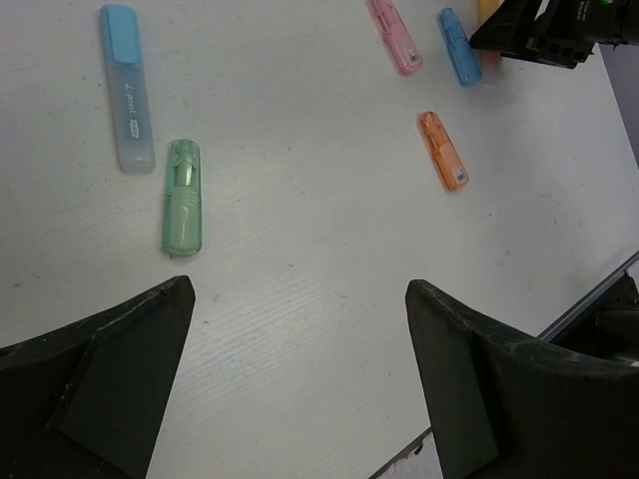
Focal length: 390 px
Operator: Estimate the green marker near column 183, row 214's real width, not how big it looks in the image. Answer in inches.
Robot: 0.9 in
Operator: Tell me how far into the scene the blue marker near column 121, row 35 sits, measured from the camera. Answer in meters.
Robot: 0.269 m
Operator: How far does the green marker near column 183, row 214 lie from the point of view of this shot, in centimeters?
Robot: 28.0 cm
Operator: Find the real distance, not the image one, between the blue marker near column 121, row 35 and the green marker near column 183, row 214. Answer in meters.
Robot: 0.130 m
